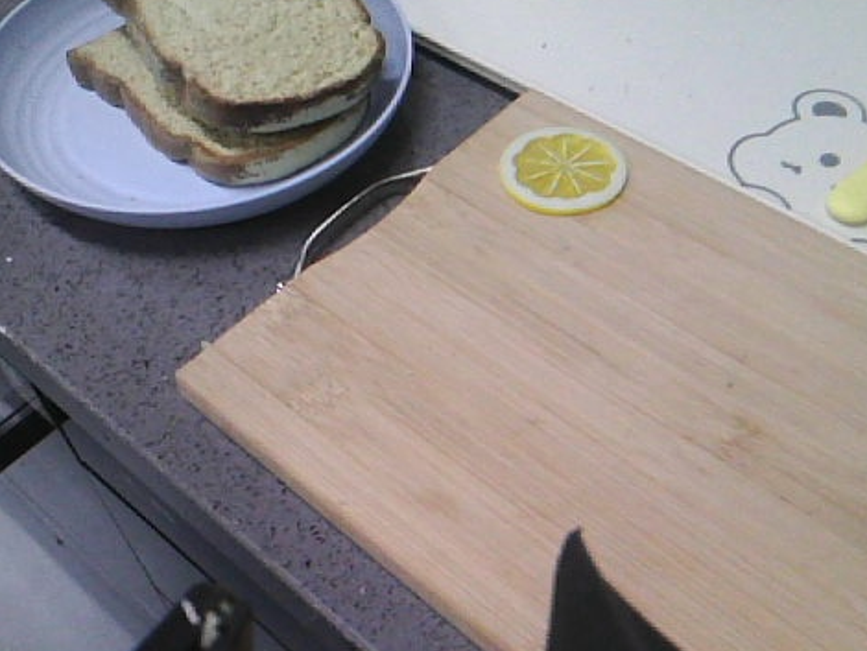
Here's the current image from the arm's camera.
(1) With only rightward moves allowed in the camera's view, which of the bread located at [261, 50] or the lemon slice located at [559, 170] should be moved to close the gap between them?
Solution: the bread
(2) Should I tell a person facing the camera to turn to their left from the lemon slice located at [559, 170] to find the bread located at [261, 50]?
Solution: no
